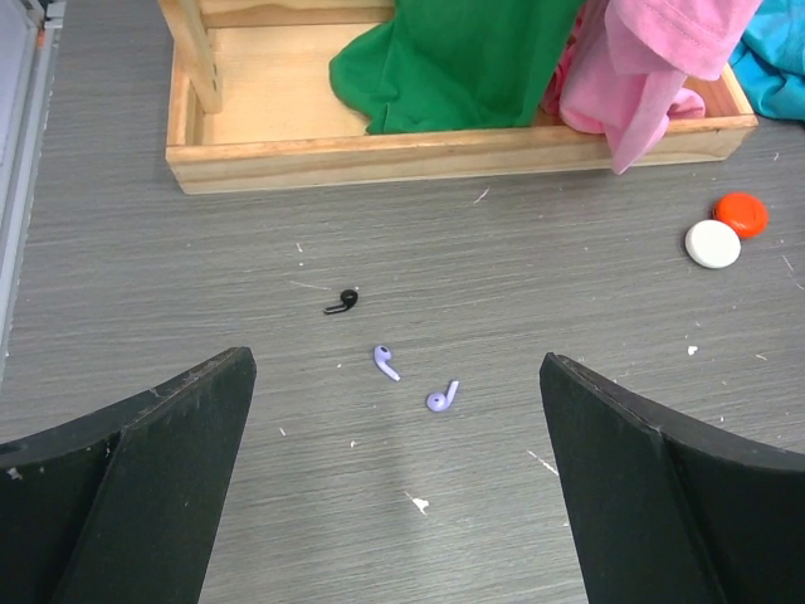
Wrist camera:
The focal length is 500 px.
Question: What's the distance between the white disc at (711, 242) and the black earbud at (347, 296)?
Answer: 35.0 centimeters

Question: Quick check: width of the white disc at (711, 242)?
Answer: 5.1 centimeters

